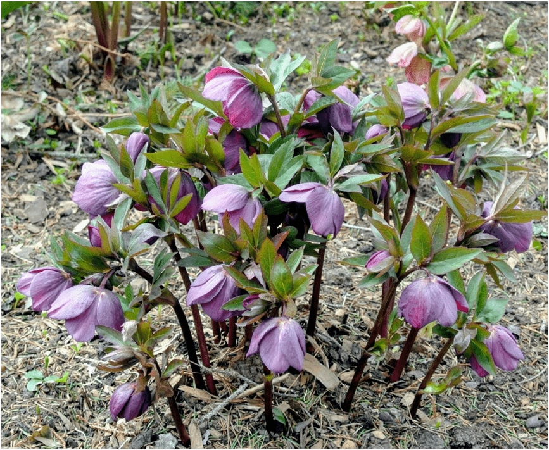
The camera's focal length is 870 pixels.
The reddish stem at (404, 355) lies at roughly 891 millimetres from the camera.
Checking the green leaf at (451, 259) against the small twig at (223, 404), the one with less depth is the green leaf.
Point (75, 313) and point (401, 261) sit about 287 millimetres from each other.
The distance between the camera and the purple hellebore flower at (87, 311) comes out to 751 millimetres.
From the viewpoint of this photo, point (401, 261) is 765 millimetres away.
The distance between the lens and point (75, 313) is 745 millimetres.
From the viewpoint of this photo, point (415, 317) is 737 millimetres away.
